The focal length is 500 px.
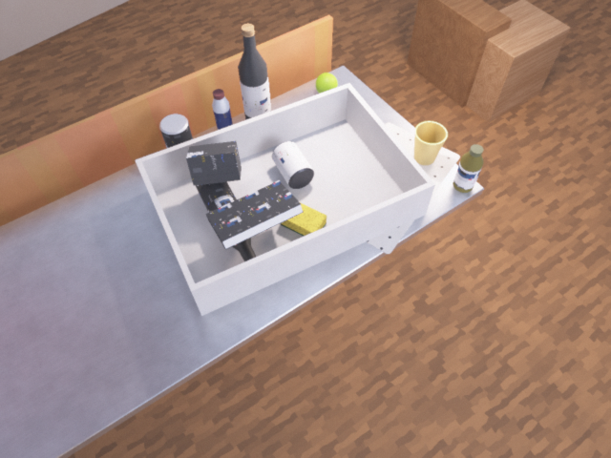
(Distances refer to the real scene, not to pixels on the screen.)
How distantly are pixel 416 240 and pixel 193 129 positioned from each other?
103.8cm

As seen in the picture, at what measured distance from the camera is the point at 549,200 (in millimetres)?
2187

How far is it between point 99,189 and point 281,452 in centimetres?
100.0

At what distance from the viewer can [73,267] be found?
1.19 m

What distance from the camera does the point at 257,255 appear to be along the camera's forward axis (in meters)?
1.20

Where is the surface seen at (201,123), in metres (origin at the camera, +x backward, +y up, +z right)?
(-1.524, 0.320, -0.314)

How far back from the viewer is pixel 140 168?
3.958ft

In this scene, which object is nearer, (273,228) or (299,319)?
(273,228)

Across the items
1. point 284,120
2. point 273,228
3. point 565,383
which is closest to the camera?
point 273,228

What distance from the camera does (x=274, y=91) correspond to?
1.61 metres

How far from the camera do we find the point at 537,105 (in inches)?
99.27

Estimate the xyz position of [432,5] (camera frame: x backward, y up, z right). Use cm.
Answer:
(-234.2, 104.3, 59.4)

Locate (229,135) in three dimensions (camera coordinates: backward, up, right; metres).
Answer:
(-1.287, 0.241, -0.194)

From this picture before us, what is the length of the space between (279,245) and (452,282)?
1.00 metres

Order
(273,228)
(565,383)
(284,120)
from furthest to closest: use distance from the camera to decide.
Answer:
(565,383) > (284,120) > (273,228)

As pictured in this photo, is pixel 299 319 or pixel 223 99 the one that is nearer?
pixel 223 99

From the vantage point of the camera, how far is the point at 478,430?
1662 millimetres

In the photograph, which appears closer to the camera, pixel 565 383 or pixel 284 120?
pixel 284 120

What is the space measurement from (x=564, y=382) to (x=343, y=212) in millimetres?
1099

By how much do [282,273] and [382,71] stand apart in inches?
73.37

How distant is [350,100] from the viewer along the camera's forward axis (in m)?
1.37

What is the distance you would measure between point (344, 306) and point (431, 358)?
0.36 metres

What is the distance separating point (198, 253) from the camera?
1.21m
